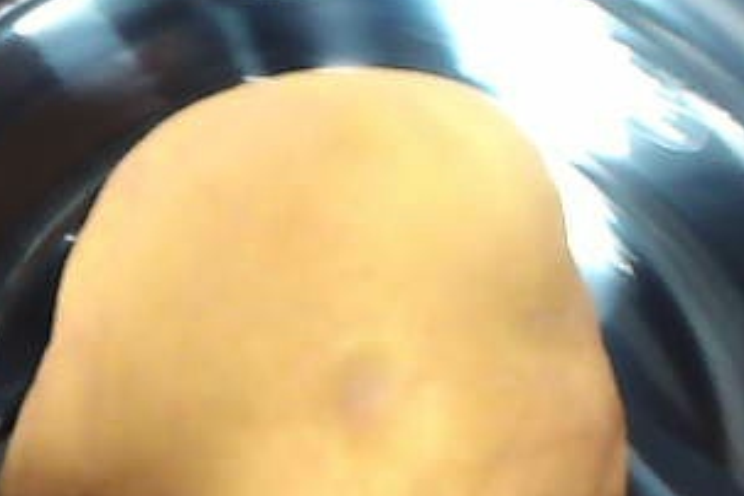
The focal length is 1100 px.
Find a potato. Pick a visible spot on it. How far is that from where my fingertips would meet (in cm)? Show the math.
Where the fingertips would meet: at (298, 414), depth ≈ 13.4 cm
Potato: at (315, 462), depth ≈ 8.7 cm
Ahead = object depth - fingertip depth = 8.7 - 13.4 = -4.7 cm
Right of the fingertips ≈ 0.1 cm
Down from the fingertips ≈ -0.5 cm
Total distance = √(ahead² + right² + down²) = √((-4.7)² + 0.1² + (-0.5)²) = 4.7 cm
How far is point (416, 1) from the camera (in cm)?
20.7
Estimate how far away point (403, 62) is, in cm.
21.0
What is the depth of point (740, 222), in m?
0.194
